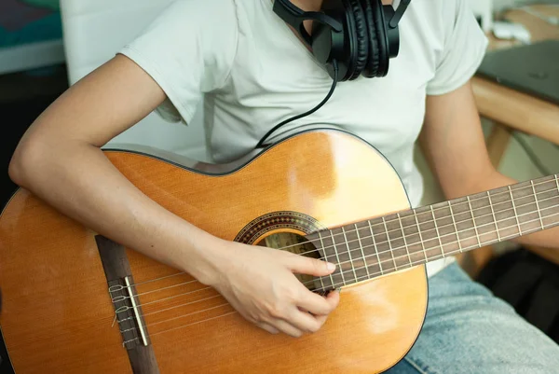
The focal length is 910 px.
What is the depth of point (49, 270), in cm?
114.3
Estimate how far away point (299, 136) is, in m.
1.185
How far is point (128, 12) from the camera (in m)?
1.331
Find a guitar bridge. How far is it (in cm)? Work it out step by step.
Location: (129, 312)
Endpoints: (119, 280), (137, 344)
Size in pixels = √((137 − 119)² + (344 − 280)²) = 66 px
Physical size ≈ 8.5 cm
Depth = focal length × physical size ÷ size in pixels = 910 × 8.5 ÷ 66 = 117.2 cm
